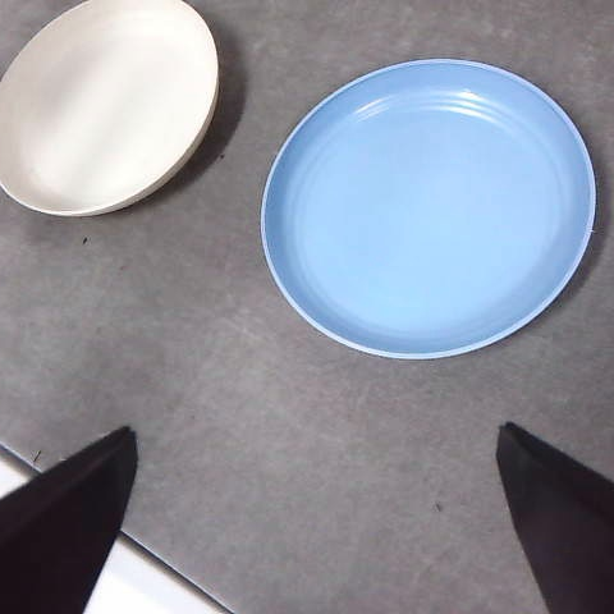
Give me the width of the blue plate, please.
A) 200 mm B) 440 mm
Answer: A
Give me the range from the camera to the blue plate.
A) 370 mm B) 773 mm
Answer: A
